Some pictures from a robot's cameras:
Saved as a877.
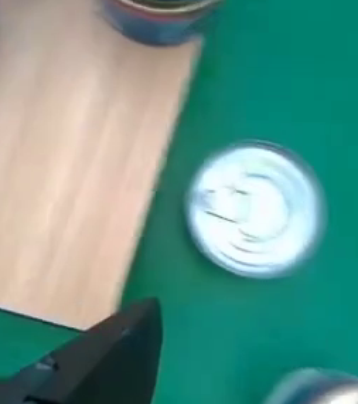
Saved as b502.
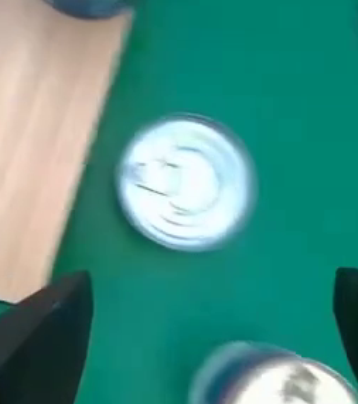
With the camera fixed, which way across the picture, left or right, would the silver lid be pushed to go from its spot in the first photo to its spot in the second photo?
left
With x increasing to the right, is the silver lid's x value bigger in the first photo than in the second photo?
yes
